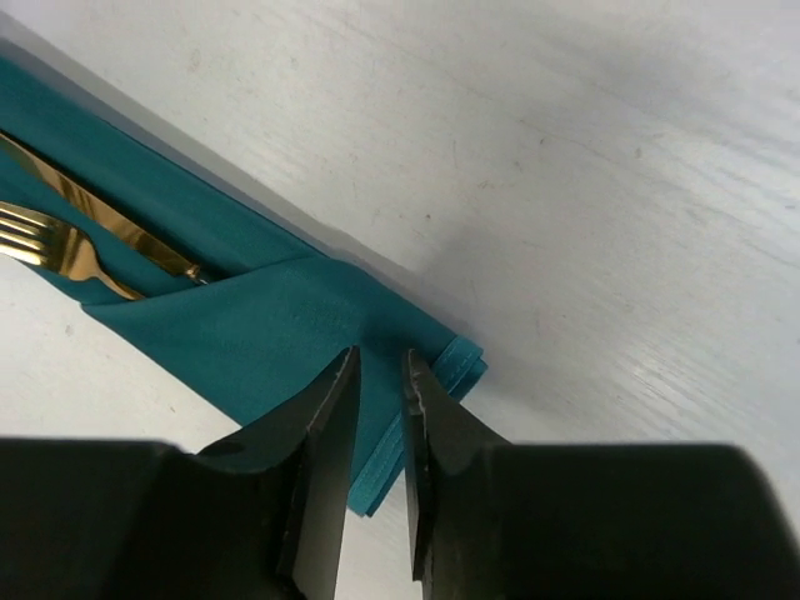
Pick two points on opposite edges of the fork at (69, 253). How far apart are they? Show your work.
Physical span ≈ 2.0 cm
Opposite edges: (62, 274), (79, 229)
Span in the image = √((79 − 62)² + (274 − 229)²) = 48 px
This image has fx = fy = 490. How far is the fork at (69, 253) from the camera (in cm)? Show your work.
Depth = focal length × physical span ÷ span in the image = 490 × 2.0 ÷ 48 = 20.4 cm
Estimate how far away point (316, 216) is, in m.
0.170
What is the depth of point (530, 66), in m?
0.132
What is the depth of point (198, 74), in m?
0.168
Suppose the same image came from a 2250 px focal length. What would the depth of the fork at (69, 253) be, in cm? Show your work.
Depth = focal length × physical span ÷ span in the image = 2250 × 2.0 ÷ 48 = 93.8 cm
